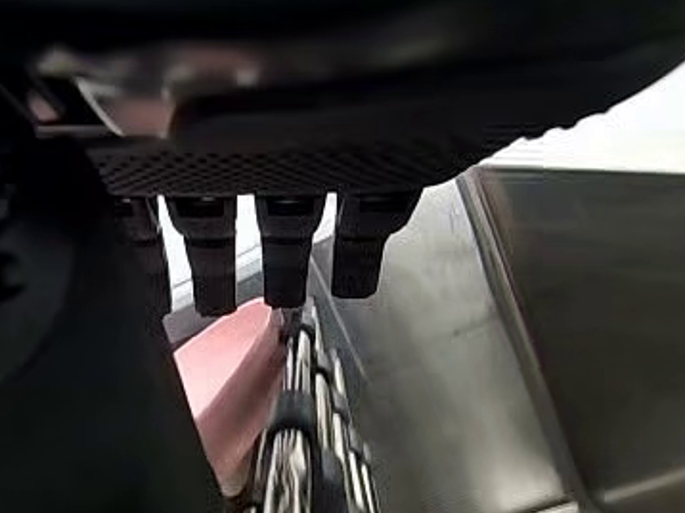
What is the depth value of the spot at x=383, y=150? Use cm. 7 centimeters
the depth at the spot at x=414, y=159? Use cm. 7 centimeters
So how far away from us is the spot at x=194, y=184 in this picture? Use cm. 7 centimeters
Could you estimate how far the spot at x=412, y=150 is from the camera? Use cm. 7 centimeters
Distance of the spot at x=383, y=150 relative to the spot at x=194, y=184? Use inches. 1 inch
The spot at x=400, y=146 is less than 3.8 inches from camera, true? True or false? true
